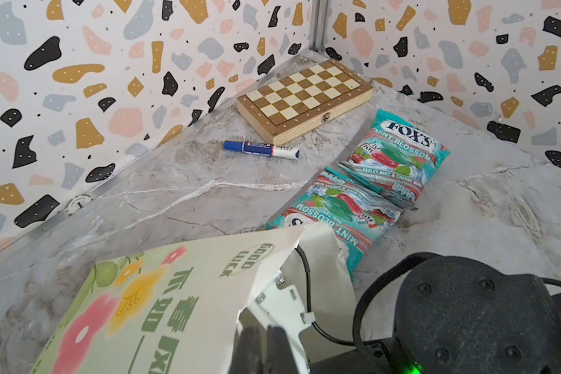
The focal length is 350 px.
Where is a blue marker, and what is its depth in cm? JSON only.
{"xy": [235, 146], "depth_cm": 59.0}
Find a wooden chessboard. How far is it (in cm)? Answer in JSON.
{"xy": [283, 109], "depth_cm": 62.8}
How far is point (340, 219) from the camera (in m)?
0.469
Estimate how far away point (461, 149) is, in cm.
61.2
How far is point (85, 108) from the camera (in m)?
0.496
